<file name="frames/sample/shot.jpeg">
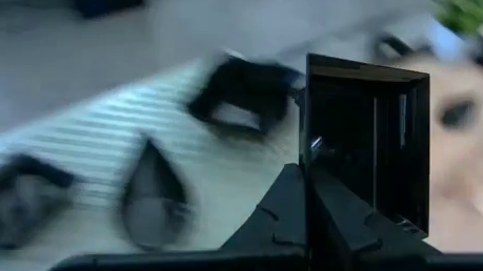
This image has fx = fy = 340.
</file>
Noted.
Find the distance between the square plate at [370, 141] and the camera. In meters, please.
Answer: 0.13
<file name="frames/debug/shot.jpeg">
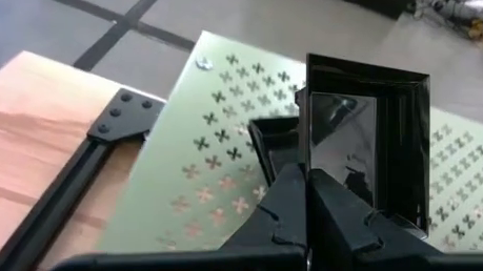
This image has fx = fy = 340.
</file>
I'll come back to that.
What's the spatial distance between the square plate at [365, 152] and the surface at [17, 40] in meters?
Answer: 1.76
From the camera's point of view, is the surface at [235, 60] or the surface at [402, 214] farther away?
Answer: surface at [235, 60]
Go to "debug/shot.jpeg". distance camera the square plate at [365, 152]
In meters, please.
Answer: 0.13
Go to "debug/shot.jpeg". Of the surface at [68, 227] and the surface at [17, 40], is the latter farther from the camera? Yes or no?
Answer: Yes.
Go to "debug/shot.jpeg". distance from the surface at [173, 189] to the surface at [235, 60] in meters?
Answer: 0.09
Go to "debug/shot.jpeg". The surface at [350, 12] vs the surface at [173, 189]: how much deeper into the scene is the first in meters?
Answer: 2.18
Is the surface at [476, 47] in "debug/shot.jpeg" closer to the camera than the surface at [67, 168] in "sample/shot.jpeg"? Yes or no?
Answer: No.
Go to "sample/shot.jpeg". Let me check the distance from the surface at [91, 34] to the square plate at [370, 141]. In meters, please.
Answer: 2.56
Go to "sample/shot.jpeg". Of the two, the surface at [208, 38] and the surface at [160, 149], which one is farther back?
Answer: surface at [208, 38]
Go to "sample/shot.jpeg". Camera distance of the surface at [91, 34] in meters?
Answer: 2.36
